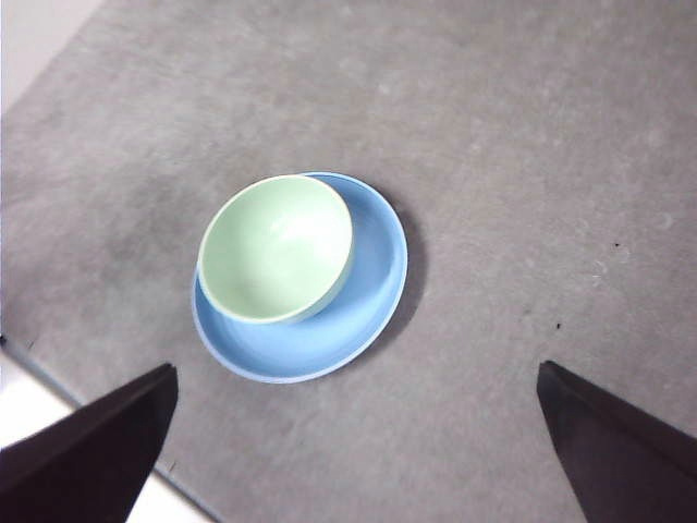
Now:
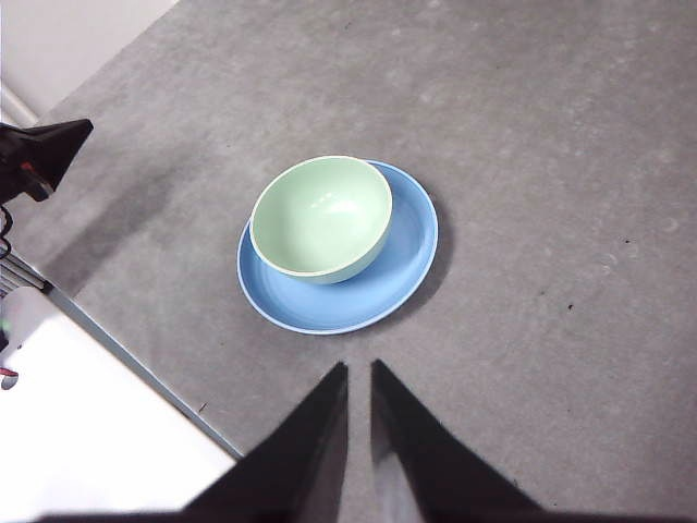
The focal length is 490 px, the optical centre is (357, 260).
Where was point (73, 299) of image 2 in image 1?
[29, 352]
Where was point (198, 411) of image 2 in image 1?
[169, 470]
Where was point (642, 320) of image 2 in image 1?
[638, 337]
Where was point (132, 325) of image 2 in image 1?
[91, 379]
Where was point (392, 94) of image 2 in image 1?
[348, 87]
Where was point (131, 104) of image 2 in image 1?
[68, 122]
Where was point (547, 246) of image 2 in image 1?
[528, 256]
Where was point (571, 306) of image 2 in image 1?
[559, 325]
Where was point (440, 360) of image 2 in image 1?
[421, 398]
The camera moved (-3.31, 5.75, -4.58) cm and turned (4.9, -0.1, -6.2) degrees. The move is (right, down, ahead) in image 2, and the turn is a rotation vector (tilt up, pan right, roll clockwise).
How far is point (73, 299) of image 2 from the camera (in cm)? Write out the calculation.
In image 1: (29, 352)
Lens distortion: small
Corrected for the turn = (29, 352) rotated by (-4.9, 0.1, 6.2) degrees = (14, 359)
Parallax in y = 359 - 299 = 60 px
Pixels from centre = 359 - 260 = 99 px
Depth = (focal length * move down - pixels from centre * move ahead) / parallax = (490 * 5.75 - 99 * (-4.58)) / 60 = (2817.5 - (-453.42)) / 60 = 3270.92 / 60 = 54.5 cm
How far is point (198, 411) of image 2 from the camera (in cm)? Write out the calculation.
In image 1: (169, 470)
Lens distortion: small
Corrected for the turn = (169, 470) rotated by (-4.9, 0.1, 6.2) degrees = (138, 499)
Parallax in y = 499 - 411 = 88 px
Pixels from centre = 499 - 260 = 239 px
Depth = (focal length * move down - pixels from centre * move ahead) / parallax = (490 * 5.75 - 239 * (-4.58)) / 88 = (2817.5 - (-1094.62)) / 88 = 3912.12 / 88 = 44.5 cm
